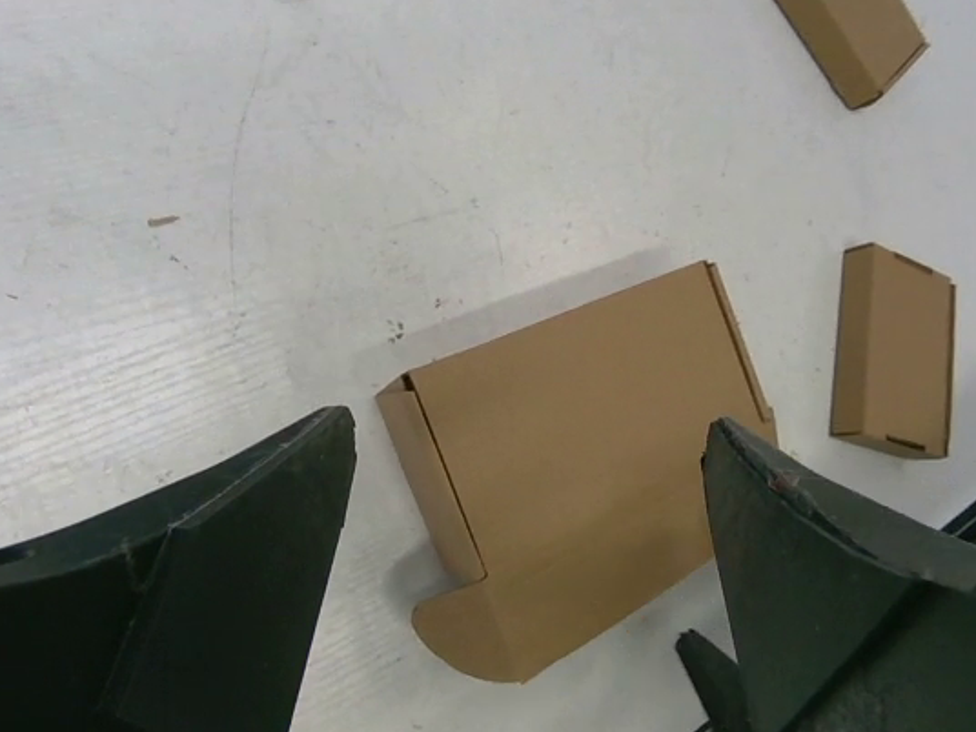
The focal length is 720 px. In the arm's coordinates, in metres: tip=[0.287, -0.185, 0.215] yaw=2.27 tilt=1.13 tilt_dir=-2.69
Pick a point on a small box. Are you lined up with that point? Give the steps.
Small box: at (894, 321)
Where the gripper would land if lowered vertically: (339, 455)
Gap right in the image ≈ 0.351 m
Gap up in the image ≈ 0.096 m
Image right, in the arm's axes = (cos(yaw), sin(yaw)) = (cos(2.27), sin(2.27)) = (-0.644, 0.765)
Image up, in the arm's axes = (-sin(yaw), cos(yaw)) = (-0.765, -0.644)
Move = gap right · image right + gap up · image up = 0.351 · (-0.644, 0.765) + 0.096 · (-0.765, -0.644) = (-0.299, 0.207) m
Goal = tip + move = (0.287, -0.185) + (-0.299, 0.207) = (-0.012, 0.022) m
Distance to move = √((-0.299)² + 0.207²) = 0.364 m
Lined up (within 0.02 m)? 0.364 ≥ 0.02, so no
